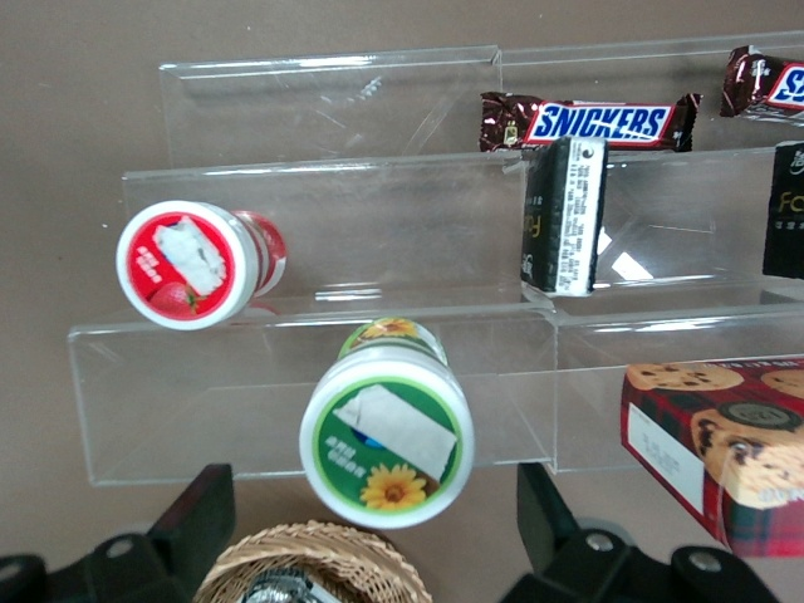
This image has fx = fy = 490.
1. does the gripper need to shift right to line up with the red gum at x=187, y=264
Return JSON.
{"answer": false}
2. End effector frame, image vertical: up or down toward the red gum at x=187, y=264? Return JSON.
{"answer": "up"}
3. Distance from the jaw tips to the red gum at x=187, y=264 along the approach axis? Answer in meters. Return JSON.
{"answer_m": 0.052}
